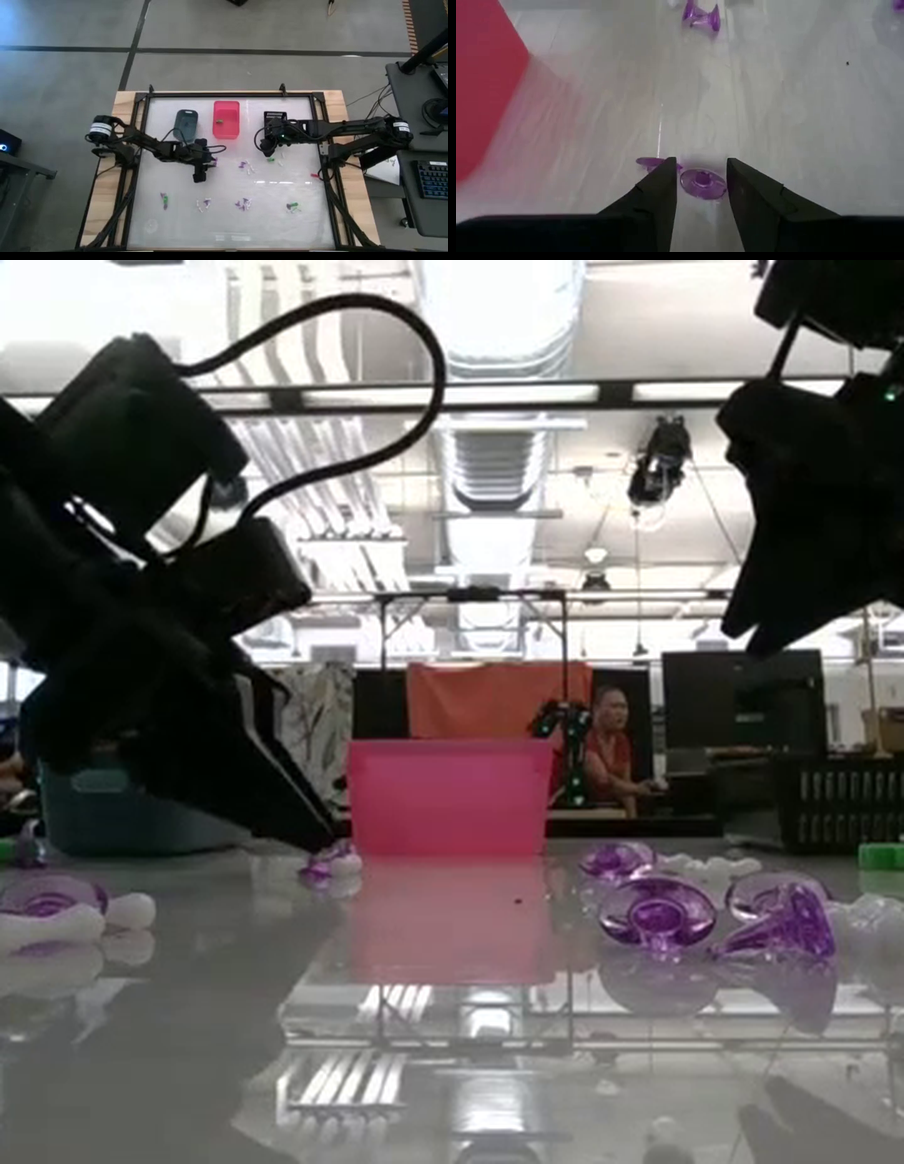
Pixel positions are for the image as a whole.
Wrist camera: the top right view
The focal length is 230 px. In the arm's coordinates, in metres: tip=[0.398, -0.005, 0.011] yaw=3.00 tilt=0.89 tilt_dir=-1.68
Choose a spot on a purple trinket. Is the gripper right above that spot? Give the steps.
Purple trinket: pixel (702, 183)
Where the gripper would land: (702, 175)
Gap right in the image ≈ 0.001 m
Gap up in the image ≈ -0.005 m
Image right, in the arm's axes = (cos(yaw), sin(yaw)) = (cos(3.00), sin(3.00)) = (-0.990, 0.141)
Image up, in the arm's axes = (-sin(yaw), cos(yaw)) = (-0.141, -0.990)
Move = gap right × image right + gap up × image up = 0.001 × (-0.990, 0.141) + (-0.005) × (-0.141, -0.990) = (0.000, 0.005) m
Goal = tip + move = (0.398, -0.005) + (0.000, 0.005) = (0.398, 0.000) m
Length of the move = √(0.000² + 0.005²) = 0.005 m
Lined up (within 0.02 m)? 0.005 < 0.02, so yes
